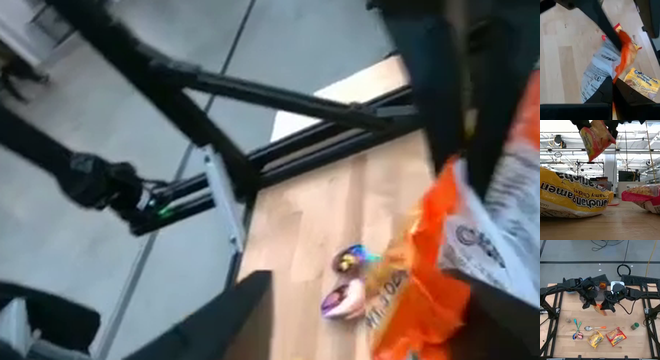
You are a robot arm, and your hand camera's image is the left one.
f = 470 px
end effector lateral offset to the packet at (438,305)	Right 17 mm
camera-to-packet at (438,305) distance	98 mm
